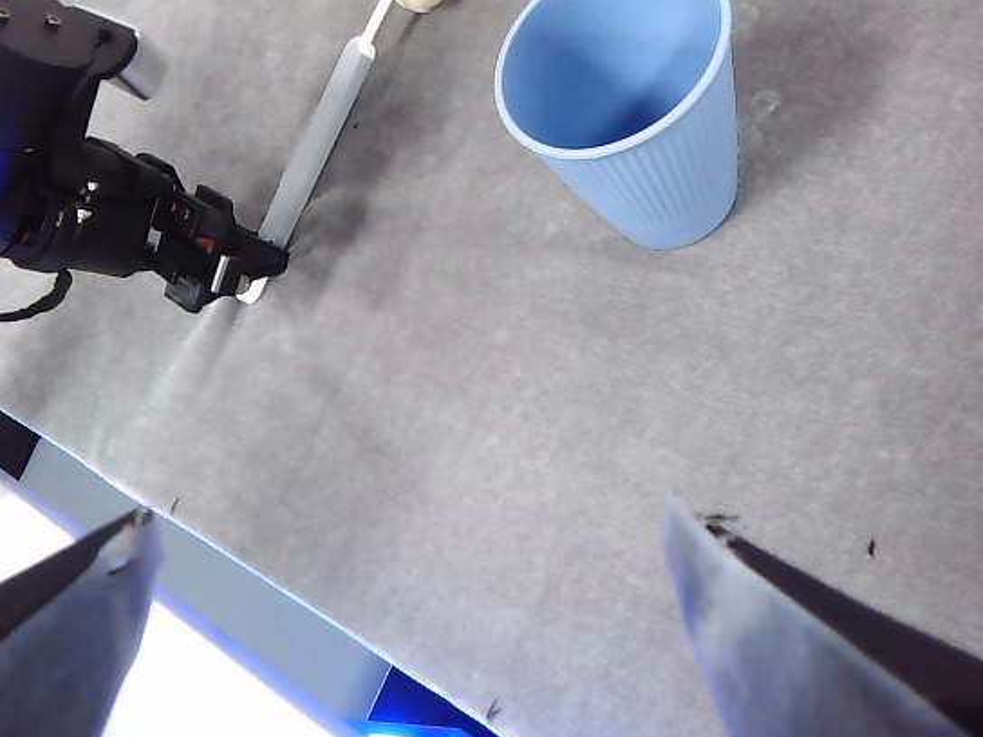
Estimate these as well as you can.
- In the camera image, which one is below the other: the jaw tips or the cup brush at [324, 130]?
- The jaw tips appear below the cup brush at [324, 130] in the camera image.
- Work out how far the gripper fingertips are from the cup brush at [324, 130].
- My estimate: 0.385 metres.
